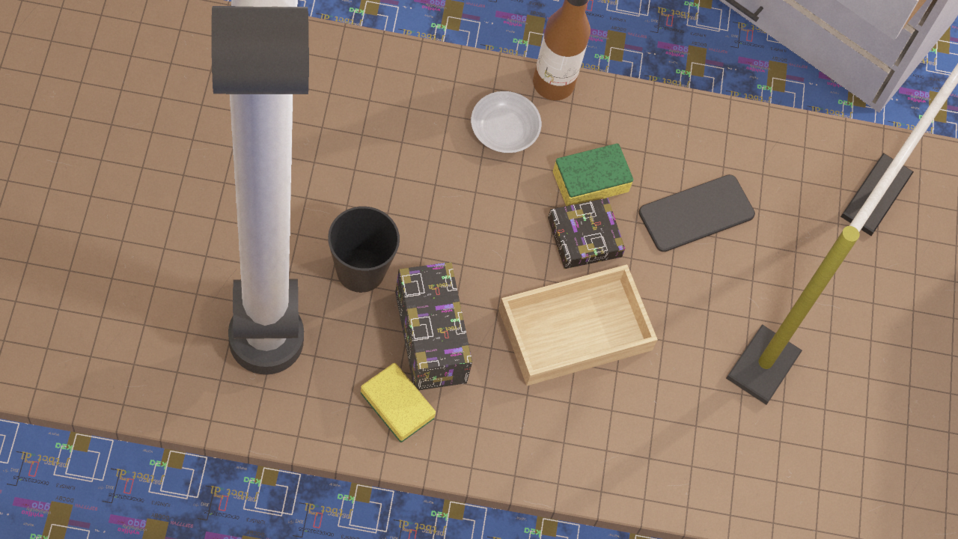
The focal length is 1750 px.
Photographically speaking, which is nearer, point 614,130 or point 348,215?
point 348,215

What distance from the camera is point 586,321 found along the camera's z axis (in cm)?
231.8

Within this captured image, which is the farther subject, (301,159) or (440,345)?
(301,159)

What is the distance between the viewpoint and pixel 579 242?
7.675 ft

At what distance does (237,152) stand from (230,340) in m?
0.623

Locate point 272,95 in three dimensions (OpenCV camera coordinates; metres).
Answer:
(-0.176, -0.148, 1.495)

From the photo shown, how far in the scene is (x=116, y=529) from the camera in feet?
9.932

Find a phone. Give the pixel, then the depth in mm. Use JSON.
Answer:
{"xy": [696, 212], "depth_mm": 2399}

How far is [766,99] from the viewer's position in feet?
11.608

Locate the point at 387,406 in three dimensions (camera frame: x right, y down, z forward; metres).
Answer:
(-0.116, 0.174, 2.215)

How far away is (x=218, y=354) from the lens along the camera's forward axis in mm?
2248

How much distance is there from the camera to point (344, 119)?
7.919ft

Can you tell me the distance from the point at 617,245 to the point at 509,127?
234mm

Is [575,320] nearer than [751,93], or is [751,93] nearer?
[575,320]

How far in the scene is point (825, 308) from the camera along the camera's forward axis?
236.6 cm

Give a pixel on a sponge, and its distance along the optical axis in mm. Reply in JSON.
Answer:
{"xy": [593, 174], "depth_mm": 2376}

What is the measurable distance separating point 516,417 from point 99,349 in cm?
54.0

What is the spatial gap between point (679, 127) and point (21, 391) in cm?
96.4

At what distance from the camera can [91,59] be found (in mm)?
2413
